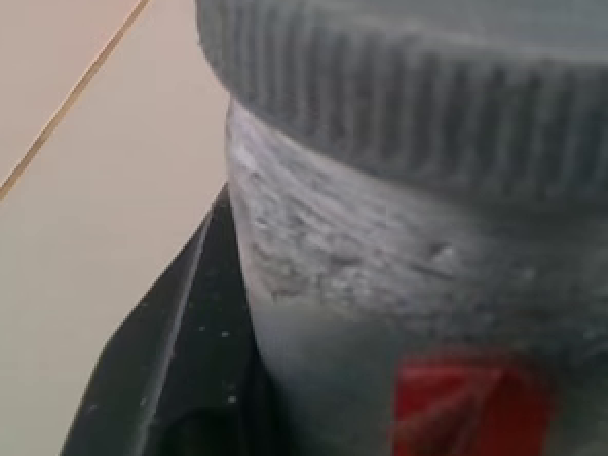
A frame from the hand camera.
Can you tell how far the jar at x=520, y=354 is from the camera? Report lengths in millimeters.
The camera is 54 millimeters from the jar at x=520, y=354.

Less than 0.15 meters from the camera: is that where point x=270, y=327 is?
Yes

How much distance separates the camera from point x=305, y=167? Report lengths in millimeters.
Point x=305, y=167 sits about 54 millimeters away.

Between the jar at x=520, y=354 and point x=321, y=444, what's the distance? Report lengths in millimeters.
Close to 19 millimeters.

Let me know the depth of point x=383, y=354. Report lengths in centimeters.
About 5.7 centimeters.

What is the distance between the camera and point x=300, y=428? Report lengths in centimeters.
Depth: 6.5 centimeters.

